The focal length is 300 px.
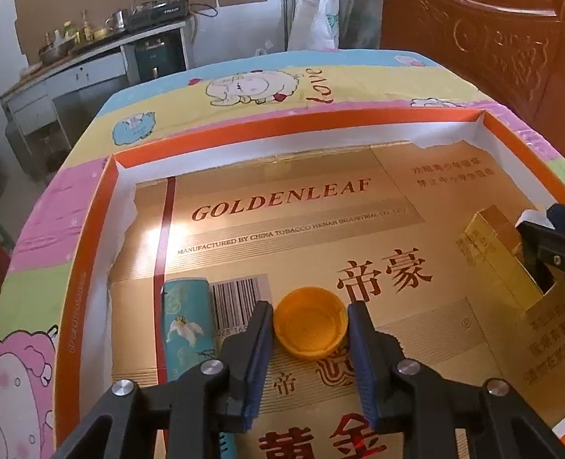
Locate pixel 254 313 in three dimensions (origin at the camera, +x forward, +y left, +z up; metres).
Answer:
(0.111, 0.011, -0.032)

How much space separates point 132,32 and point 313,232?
162.5 cm

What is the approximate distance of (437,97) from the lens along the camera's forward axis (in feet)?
0.981

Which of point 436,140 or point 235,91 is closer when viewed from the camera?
point 436,140

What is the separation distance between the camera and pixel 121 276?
15.0 cm

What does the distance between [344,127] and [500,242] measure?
5.13 inches

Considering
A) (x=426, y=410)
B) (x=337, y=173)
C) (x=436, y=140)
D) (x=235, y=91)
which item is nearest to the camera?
(x=426, y=410)

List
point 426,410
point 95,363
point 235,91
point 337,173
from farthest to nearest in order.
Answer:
1. point 235,91
2. point 337,173
3. point 95,363
4. point 426,410

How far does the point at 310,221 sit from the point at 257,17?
1.983 metres

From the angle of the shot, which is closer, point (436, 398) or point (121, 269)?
point (436, 398)

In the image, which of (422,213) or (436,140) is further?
(436,140)

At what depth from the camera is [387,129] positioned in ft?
0.679

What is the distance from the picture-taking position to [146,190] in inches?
7.84

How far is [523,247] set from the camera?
4.79 inches

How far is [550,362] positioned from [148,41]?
1.782 metres

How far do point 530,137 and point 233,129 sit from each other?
0.316 m

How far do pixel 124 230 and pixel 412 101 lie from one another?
30.3cm

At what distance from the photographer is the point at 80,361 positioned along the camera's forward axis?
0.102m

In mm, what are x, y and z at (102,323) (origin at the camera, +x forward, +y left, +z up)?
(128, 93, -47)

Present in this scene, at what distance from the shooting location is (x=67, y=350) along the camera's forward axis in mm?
97

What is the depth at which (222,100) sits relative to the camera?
0.301 meters

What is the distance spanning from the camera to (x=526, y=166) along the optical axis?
0.556ft

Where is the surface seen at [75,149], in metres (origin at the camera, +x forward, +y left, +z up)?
(0.279, 0.243, 0.092)
